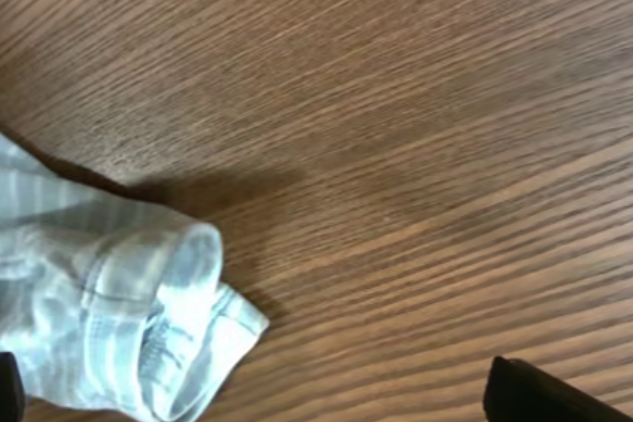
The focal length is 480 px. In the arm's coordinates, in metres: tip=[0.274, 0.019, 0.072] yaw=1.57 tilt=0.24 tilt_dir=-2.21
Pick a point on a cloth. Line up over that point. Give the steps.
Cloth: pixel (26, 264)
Where the gripper would land: (312, 233)
Error right in the picture ≈ -0.112 m
Error up in the picture ≈ -0.018 m
Picture right, in the arm's axes = (cos(yaw), sin(yaw)) = (cos(1.57), sin(1.57)) = (0.001, 1.000)
Picture up, in the arm's axes = (-sin(yaw), cos(yaw)) = (-1.000, 0.001)
Move = error right × picture right + error up × picture up = -0.112 × (0.001, 1.000) + (-0.018) × (-1.000, 0.001) = (0.018, -0.112) m
New position = tip + move = (0.274, 0.019) + (0.018, -0.112) = (0.292, -0.093) m
Length of the move = √(0.018² + (-0.112)²) = 0.113 m
Lined up before moving (within 0.02 m)? 0.113 ≥ 0.02, so no
